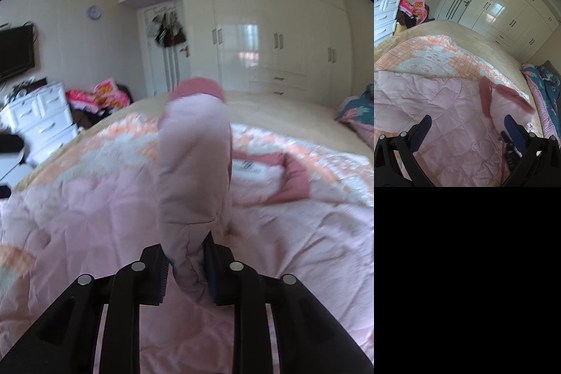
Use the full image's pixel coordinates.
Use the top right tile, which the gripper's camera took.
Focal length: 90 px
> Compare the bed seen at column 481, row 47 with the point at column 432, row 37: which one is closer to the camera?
The point at column 432, row 37.
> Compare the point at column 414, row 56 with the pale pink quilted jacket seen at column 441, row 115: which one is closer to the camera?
The pale pink quilted jacket seen at column 441, row 115.
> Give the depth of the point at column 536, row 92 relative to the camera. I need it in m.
0.779 meters.
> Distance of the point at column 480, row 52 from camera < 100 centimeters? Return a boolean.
True
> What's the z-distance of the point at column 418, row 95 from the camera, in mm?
213 millimeters.
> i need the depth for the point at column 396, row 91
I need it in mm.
181 millimeters.
